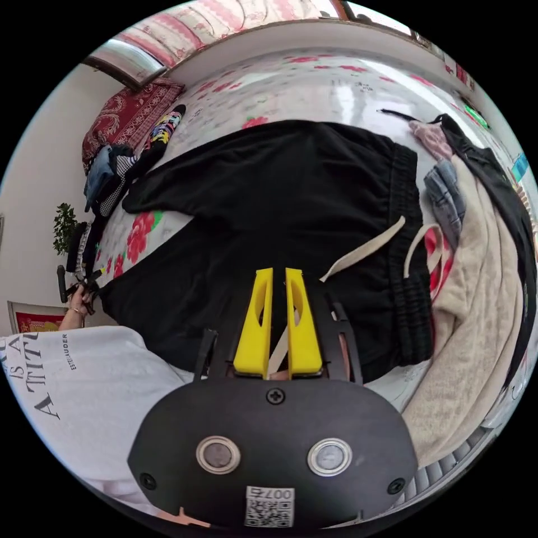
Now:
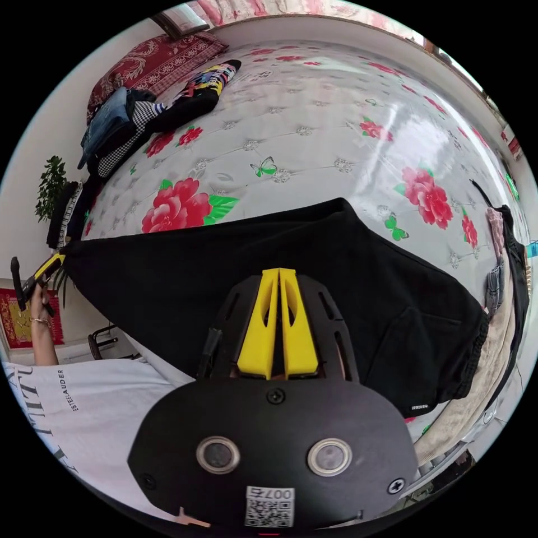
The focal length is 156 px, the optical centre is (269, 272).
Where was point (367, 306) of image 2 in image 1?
[220, 249]
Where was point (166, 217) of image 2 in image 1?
[137, 233]
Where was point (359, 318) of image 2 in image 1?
[216, 260]
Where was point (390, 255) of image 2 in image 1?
[237, 208]
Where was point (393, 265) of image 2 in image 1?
[239, 214]
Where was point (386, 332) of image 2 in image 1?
[240, 268]
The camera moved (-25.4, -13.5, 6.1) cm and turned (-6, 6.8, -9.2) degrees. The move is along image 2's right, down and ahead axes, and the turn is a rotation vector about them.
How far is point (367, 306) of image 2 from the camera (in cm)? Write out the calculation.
Match in image 1: (220, 249)
Lens distortion: too large to triangulate
Depth by eye ≈ 19.9 cm
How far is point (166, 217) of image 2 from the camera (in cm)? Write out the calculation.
Match in image 1: (137, 233)
Lens distortion: too large to triangulate
Depth by eye ≈ 28.5 cm
